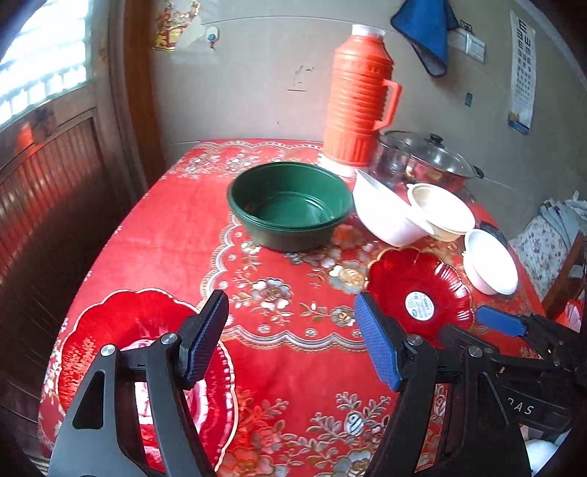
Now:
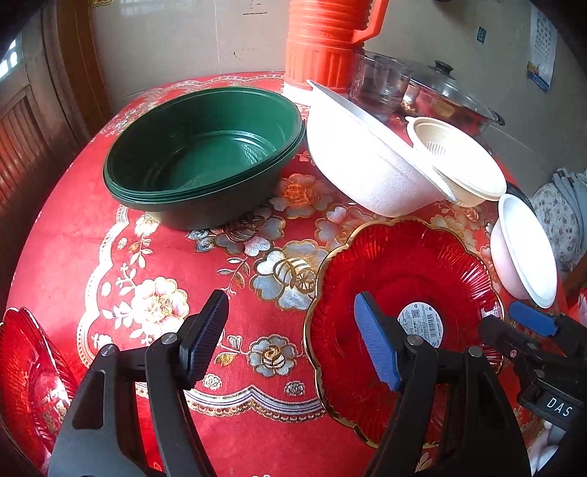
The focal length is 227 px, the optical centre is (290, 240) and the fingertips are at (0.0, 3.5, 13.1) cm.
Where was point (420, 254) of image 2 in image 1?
[416, 267]
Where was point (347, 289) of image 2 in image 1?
[378, 283]
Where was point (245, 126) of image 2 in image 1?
[313, 193]
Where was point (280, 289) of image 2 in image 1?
[343, 283]
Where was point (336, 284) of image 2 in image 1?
[372, 282]
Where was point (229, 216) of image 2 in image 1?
[309, 246]
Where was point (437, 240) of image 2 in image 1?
[426, 259]
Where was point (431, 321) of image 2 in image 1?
[426, 302]
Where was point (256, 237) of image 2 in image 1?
[326, 258]
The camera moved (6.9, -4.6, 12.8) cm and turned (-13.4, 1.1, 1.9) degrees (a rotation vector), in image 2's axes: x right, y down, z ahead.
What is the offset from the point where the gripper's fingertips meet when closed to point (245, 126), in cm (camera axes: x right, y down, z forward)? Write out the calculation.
Match in image 1: (313, 193)
Lens distortion: too large to triangulate
Estimated depth ≈ 22.7 cm
Right of the camera ≈ -5.0 cm
Down from the camera ≈ -12.7 cm
From the fingertips = (right, down, depth) − fingertips = (-5.0, -12.7, 22.7) − (0.0, 3.5, 13.1) = (-5.0, -16.2, 9.6) cm
Would the fingertips close on that exact spot? no
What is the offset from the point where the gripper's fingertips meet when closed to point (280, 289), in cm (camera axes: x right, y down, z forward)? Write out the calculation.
Match in image 1: (343, 283)
Lens distortion: small
Without the rotation = (343, 283) rotated by (13.4, -1.1, -1.9) degrees = (338, 228)
Parallax in y = 228 − 289 = -61 px
Pixels from centre = 228 − 240 = -12 px
Depth = (focal length × move down − pixels from centre × move ahead) / parallax = (227 × (-4.6) − (-12) × 12.8) / (-61) = (-1044.2 − (-153.6)) / (-61) = -890.6 / (-61) = 14.6 cm
Right of the camera = (x − centre x) × depth / focal length = (280 − 290) × 14.6 / 227 = -0.6 cm
Down from the camera = (y − centre y) × depth / focal length = (289 − 240) × 14.6 / 227 = 3.2 cm
From the fingertips = (right, down, depth) − fingertips = (-0.6, 3.2, 14.6) − (0.0, 3.5, 13.1) = (-0.6, -0.3, 1.5) cm
Would the fingertips close on that exact spot? maybe
